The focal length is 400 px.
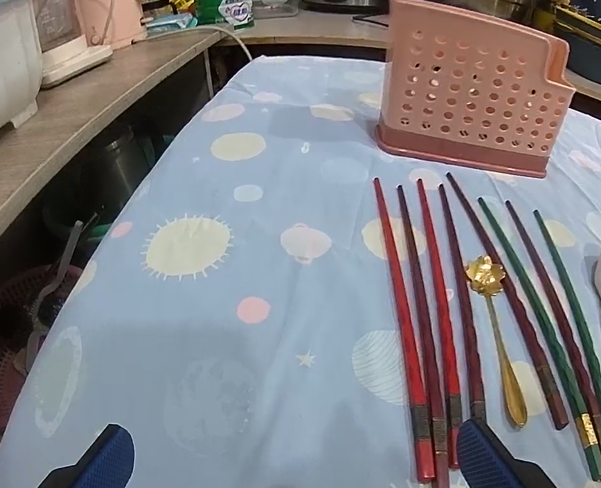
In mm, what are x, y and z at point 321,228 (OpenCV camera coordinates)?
(15, -11, 283)

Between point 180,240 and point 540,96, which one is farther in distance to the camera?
point 540,96

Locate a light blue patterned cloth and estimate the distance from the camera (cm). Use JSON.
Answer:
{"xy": [227, 339], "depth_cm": 21.4}

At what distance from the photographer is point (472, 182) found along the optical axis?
1.102ft

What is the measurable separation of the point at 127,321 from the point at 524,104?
1.222 ft

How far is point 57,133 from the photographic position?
0.34 meters

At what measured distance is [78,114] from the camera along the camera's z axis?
1.252 feet

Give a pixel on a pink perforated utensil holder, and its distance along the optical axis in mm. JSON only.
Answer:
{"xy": [474, 98], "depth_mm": 313}

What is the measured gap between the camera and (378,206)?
0.994 feet

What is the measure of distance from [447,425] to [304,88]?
1.405 feet

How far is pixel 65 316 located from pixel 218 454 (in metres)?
0.14

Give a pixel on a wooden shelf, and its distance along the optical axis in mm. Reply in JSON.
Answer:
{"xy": [21, 166], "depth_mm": 299}

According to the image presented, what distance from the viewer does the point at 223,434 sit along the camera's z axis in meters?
0.17

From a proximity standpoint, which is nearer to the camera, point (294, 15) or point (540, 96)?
point (540, 96)

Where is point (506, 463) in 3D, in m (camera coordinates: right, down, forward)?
(0.051, 0.051, 0.075)

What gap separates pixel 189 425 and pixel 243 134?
0.29m

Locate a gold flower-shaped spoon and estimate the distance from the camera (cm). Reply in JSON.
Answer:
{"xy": [500, 339], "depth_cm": 21.3}

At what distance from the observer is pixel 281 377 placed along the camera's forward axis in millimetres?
197

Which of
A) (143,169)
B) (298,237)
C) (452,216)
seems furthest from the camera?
(143,169)

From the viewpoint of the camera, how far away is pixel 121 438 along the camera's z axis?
93 millimetres

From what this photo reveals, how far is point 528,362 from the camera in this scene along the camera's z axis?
20.0cm
